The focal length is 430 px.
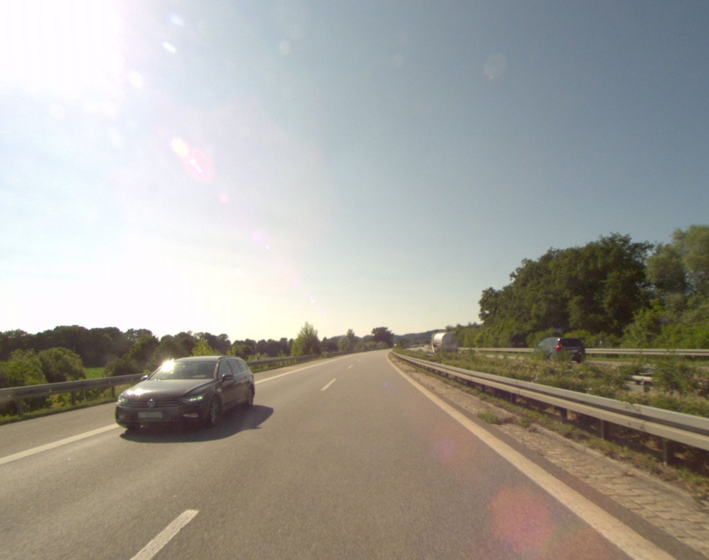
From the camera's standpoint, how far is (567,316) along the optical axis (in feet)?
175

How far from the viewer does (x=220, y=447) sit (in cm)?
710

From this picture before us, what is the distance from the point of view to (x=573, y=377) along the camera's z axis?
8.28 metres

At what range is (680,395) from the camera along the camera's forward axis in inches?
214

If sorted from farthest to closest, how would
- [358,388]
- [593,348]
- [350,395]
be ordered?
1. [593,348]
2. [358,388]
3. [350,395]

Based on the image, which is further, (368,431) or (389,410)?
(389,410)

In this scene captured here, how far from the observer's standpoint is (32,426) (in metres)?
9.77

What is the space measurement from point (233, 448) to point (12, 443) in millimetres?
4563

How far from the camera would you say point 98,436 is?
28.3 ft

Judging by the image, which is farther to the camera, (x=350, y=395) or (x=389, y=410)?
(x=350, y=395)

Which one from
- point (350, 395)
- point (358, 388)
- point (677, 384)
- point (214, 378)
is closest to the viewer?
point (677, 384)

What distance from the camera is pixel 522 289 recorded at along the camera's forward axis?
6940 centimetres

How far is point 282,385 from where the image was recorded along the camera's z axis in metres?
19.1

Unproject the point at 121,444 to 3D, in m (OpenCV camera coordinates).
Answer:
(-4.32, 3.04, 7.64)

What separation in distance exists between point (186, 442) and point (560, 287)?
5815 centimetres

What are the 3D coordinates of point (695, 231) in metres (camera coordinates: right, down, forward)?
(36.04, -4.89, 46.61)

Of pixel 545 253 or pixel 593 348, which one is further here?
pixel 545 253

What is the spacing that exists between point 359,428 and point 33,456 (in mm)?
5643

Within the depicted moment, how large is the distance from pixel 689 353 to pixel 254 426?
2276cm

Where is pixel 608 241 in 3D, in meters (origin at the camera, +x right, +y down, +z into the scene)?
(30.48, -4.30, 52.73)

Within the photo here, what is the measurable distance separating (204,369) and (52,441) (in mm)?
3159

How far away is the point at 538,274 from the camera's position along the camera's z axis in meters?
67.0

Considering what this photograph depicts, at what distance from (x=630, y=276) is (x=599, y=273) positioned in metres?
4.28
